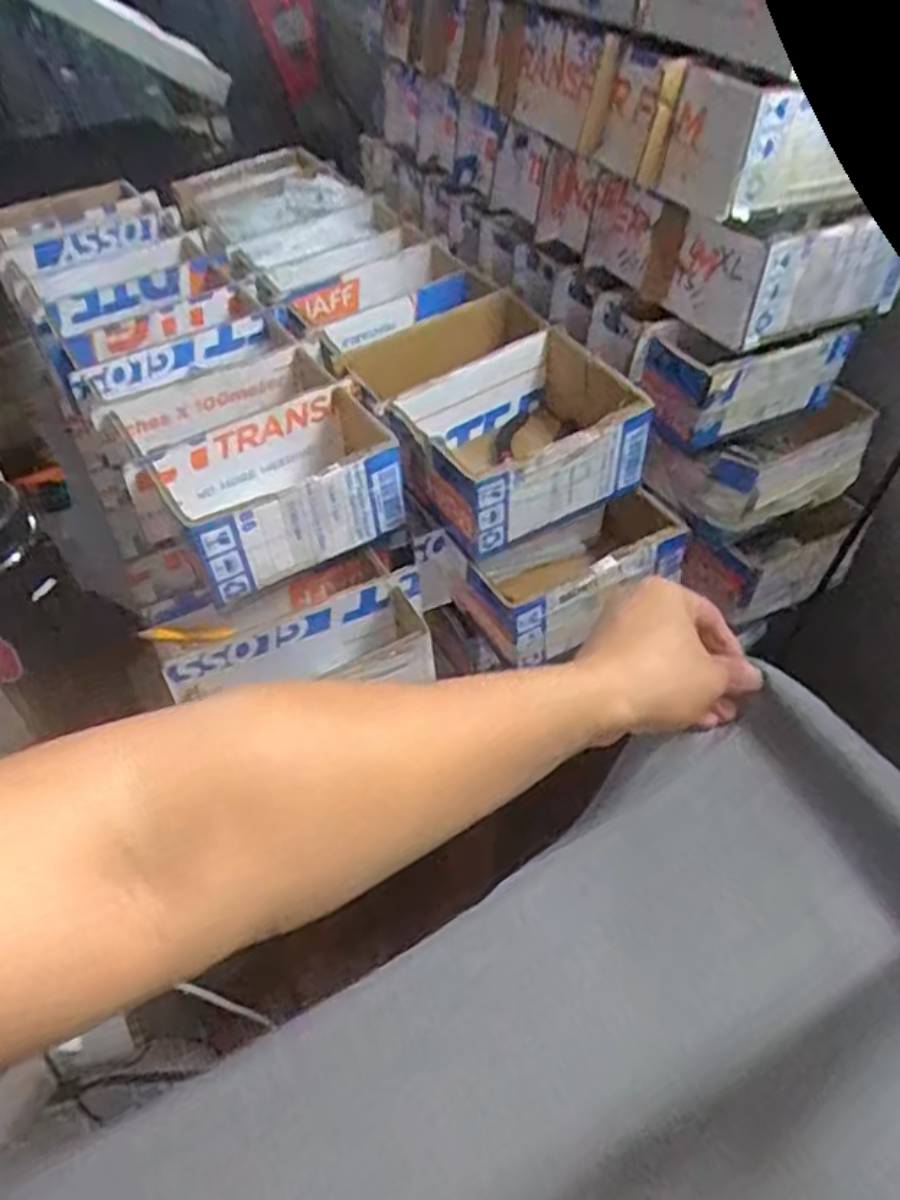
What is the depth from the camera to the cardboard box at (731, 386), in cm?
64.2
